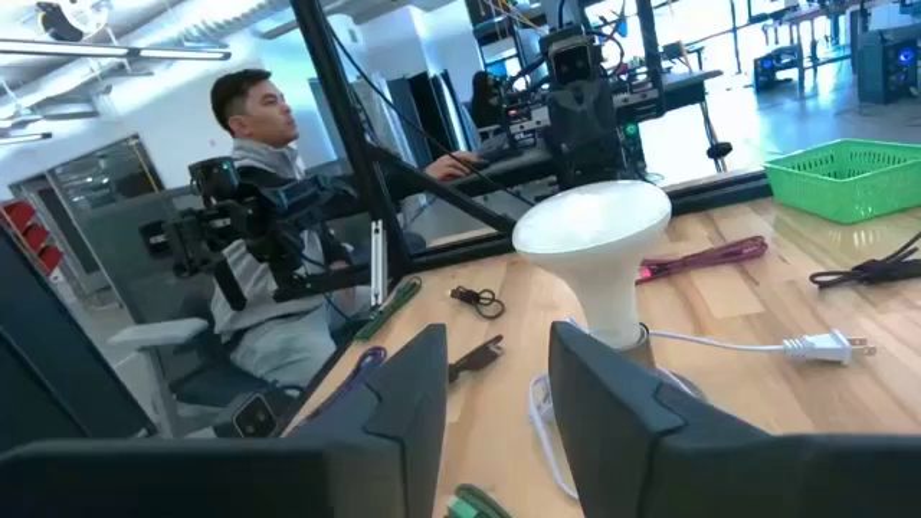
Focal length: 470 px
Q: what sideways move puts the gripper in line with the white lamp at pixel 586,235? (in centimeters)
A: Right: 6cm
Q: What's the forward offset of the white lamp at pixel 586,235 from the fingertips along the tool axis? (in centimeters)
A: ~15cm
